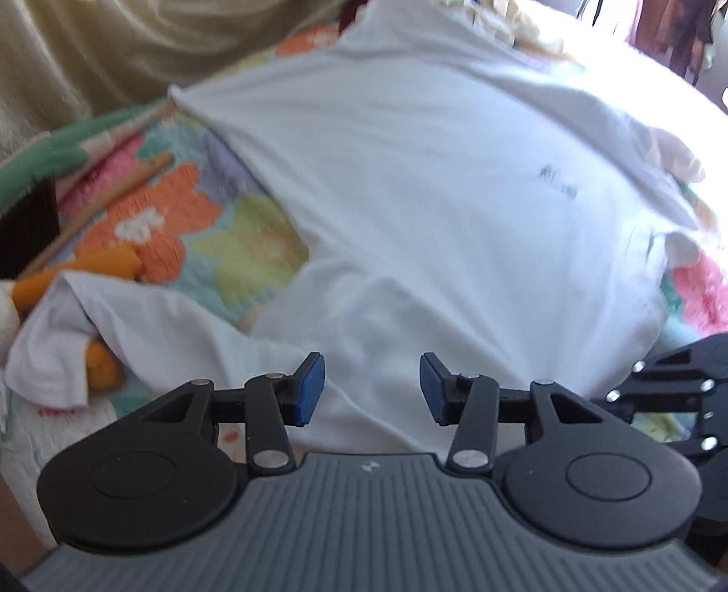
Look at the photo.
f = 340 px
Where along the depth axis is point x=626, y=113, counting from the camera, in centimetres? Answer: roughly 29.9cm
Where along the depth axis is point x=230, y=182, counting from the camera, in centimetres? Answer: roughly 30.3cm
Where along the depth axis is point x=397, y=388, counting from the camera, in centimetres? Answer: roughly 20.0cm
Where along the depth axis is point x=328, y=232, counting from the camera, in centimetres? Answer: roughly 27.3cm
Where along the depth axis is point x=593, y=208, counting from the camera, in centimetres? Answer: roughly 28.7cm
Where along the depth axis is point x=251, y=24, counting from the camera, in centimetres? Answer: roughly 55.1cm
